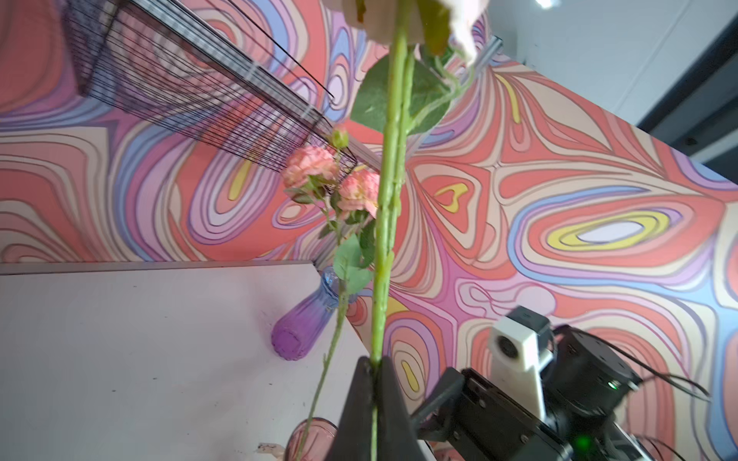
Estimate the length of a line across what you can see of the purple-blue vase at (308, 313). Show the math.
Actual size ≈ 8.0 cm
Edges: (298, 304), (324, 327)
Apparent size = √((324 − 298)² + (327 − 304)²) = 35 px
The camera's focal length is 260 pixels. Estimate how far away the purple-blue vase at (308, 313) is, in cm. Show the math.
Depth = focal length × actual size / apparent size = 260 × 8.0 / 35 = 59.4 cm
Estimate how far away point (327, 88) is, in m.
0.593
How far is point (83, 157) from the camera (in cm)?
40.2
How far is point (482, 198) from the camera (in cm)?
78.9
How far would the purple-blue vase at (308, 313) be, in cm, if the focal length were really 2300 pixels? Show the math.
Depth = focal length × actual size / apparent size = 2300 × 8.0 / 35 = 525.7 cm
